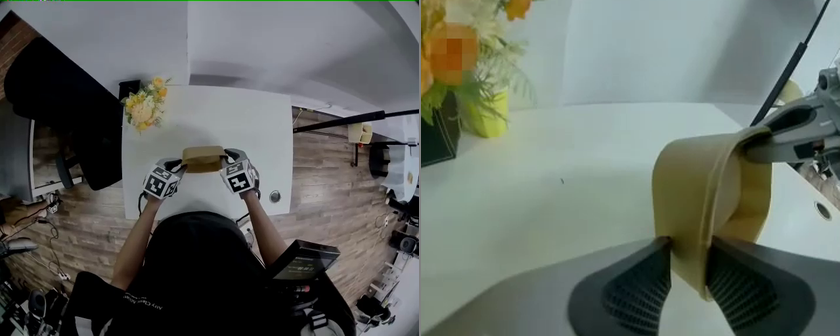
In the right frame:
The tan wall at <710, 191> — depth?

8.9 centimeters

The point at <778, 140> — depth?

13.5 centimeters

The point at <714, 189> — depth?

8.8 centimeters

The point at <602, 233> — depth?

19.9 centimeters

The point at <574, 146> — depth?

28.6 centimeters

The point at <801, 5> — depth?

48.5 centimeters

